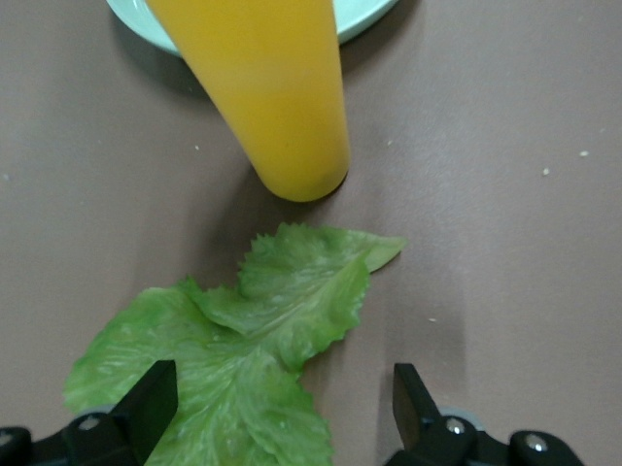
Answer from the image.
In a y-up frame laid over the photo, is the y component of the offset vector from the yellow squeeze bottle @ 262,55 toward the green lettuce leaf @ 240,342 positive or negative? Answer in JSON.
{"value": "negative"}
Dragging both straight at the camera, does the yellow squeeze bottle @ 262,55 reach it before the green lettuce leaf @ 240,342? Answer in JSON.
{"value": "yes"}
